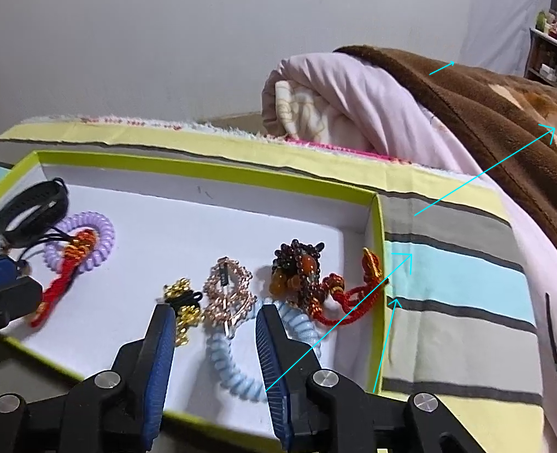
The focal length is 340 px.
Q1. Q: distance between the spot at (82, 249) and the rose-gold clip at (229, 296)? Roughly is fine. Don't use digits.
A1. nine centimetres

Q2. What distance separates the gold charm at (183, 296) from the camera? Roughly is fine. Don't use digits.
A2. sixteen centimetres

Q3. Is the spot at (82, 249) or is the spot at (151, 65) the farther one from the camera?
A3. the spot at (151, 65)

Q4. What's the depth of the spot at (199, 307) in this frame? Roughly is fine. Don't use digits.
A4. sixteen centimetres

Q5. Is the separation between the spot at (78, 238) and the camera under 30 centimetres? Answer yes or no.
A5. yes

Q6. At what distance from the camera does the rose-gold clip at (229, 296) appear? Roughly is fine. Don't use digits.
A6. seventeen centimetres

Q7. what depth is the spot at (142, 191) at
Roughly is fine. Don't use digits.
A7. twenty-four centimetres

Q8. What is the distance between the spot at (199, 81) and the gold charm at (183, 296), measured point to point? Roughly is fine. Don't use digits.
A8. one hundred fifteen centimetres

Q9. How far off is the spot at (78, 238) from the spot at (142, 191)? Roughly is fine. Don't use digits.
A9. seven centimetres

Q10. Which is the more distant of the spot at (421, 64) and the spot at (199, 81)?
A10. the spot at (199, 81)

